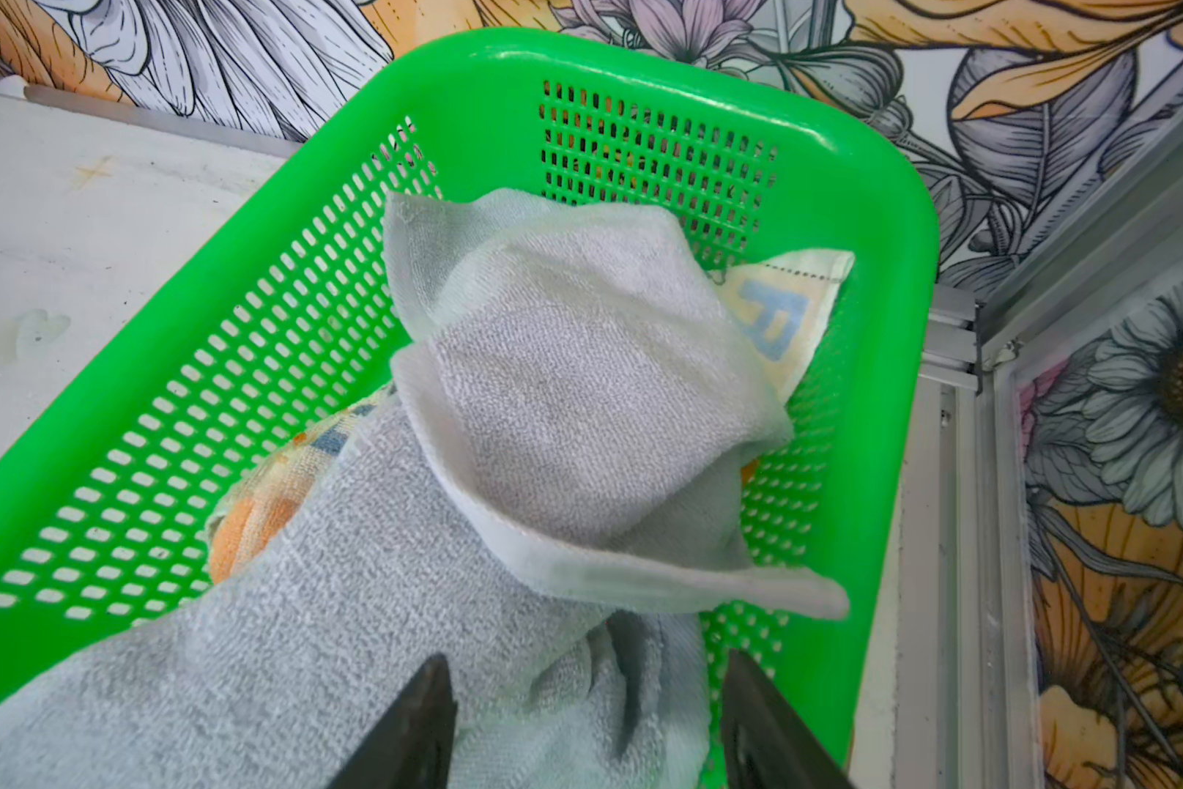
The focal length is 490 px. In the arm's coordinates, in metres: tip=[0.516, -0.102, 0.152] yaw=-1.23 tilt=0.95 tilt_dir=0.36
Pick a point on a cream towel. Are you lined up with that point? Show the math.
Cream towel: pixel (781, 314)
Spot straight below the gripper: (588, 678)
Offset right in the picture: about 0.097 m
Offset up in the picture: about 0.148 m
Picture right, in the arm's axes = (cos(yaw), sin(yaw)) = (cos(-1.23), sin(-1.23)) = (0.334, -0.942)
Picture up, in the arm's axes = (-sin(yaw), cos(yaw)) = (0.942, 0.334)
Move = offset right * picture right + offset up * picture up = 0.097 * (0.334, -0.942) + 0.148 * (0.942, 0.334) = (0.172, -0.042) m
New position = tip + move = (0.516, -0.102) + (0.172, -0.042) = (0.688, -0.144) m
Distance to move = sqrt(0.172^2 + (-0.042)^2) = 0.177 m
Lined up (within 0.02 m)? 0.177 >= 0.02, so no
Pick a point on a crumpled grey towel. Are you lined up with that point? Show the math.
Crumpled grey towel: pixel (566, 404)
Spot straight below the gripper: (588, 678)
Offset right in the picture: about -0.005 m
Offset up in the picture: about 0.072 m
Picture right, in the arm's axes = (cos(yaw), sin(yaw)) = (cos(-1.23), sin(-1.23)) = (0.334, -0.942)
Picture up, in the arm's axes = (-sin(yaw), cos(yaw)) = (0.942, 0.334)
Move = offset right * picture right + offset up * picture up = -0.005 * (0.334, -0.942) + 0.072 * (0.942, 0.334) = (0.066, 0.029) m
New position = tip + move = (0.516, -0.102) + (0.066, 0.029) = (0.582, -0.073) m
Distance to move = sqrt(0.066^2 + 0.029^2) = 0.072 m
Lined up (within 0.02 m)? 0.072 >= 0.02, so no
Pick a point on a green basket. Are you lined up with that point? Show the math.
Green basket: pixel (655, 68)
Spot straight below the gripper: (588, 678)
Offset right in the picture: about 0.036 m
Offset up in the picture: about 0.246 m
Picture right, in the arm's axes = (cos(yaw), sin(yaw)) = (cos(-1.23), sin(-1.23)) = (0.334, -0.942)
Picture up, in the arm's axes = (-sin(yaw), cos(yaw)) = (0.942, 0.334)
Move = offset right * picture right + offset up * picture up = 0.036 * (0.334, -0.942) + 0.246 * (0.942, 0.334) = (0.244, 0.048) m
New position = tip + move = (0.516, -0.102) + (0.244, 0.048) = (0.760, -0.054) m
Distance to move = sqrt(0.244^2 + 0.048^2) = 0.249 m
Lined up (within 0.02 m)? 0.249 >= 0.02, so no
